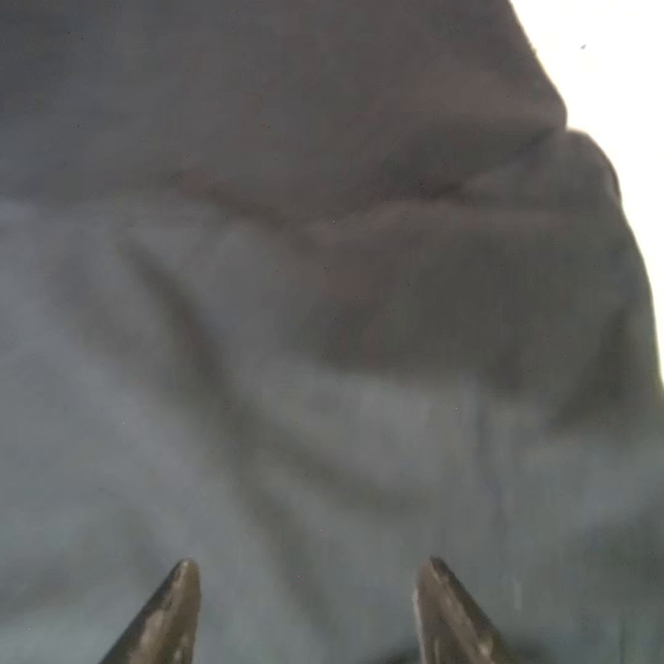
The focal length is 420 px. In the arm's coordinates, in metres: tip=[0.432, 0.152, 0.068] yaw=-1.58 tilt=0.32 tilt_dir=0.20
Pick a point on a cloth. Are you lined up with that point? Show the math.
Cloth: pixel (187, 266)
Where the gripper would land: (315, 472)
Gap right in the image ≈ -0.043 m
Gap up in the image ≈ 0.067 m
Image right, in the arm's axes = (cos(yaw), sin(yaw)) = (cos(-1.58), sin(-1.58)) = (-0.009, -1.000)
Image up, in the arm's axes = (-sin(yaw), cos(yaw)) = (1.000, -0.009)
Move = gap right × image right + gap up × image up = -0.043 × (-0.009, -1.000) + 0.067 × (1.000, -0.009) = (0.067, 0.042) m
New position = tip + move = (0.432, 0.152) + (0.067, 0.042) = (0.499, 0.194) m
Distance to move = √(0.067² + 0.042²) = 0.079 m
Lined up (within 0.02 m)? 0.079 ≥ 0.02, so no
